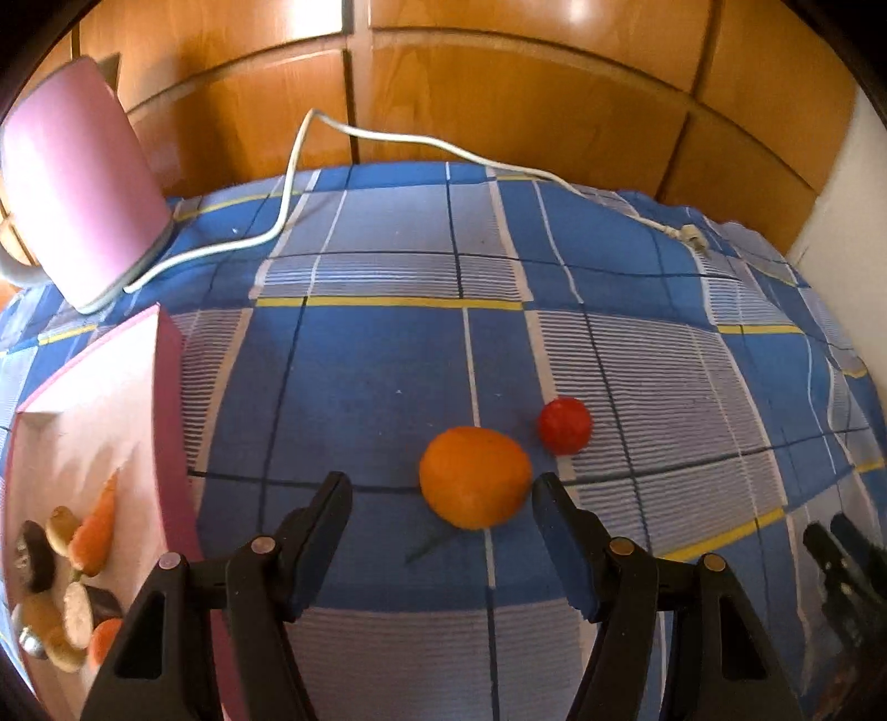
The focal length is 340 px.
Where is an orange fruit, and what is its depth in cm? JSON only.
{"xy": [475, 476], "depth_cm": 10.9}
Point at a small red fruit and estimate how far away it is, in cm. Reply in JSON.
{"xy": [565, 424], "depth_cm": 13.5}
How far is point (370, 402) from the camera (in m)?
0.156
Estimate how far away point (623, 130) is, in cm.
26.3
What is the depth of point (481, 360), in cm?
17.4
